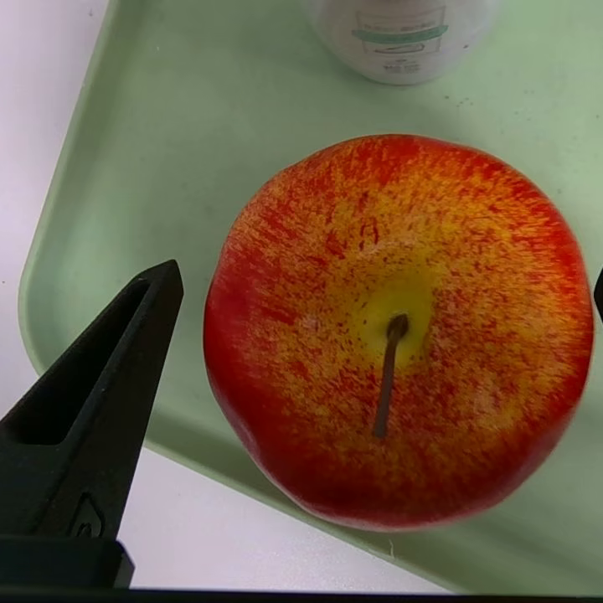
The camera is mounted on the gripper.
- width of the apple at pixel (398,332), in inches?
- 2.7 inches
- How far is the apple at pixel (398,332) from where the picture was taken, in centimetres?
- 9.3 centimetres
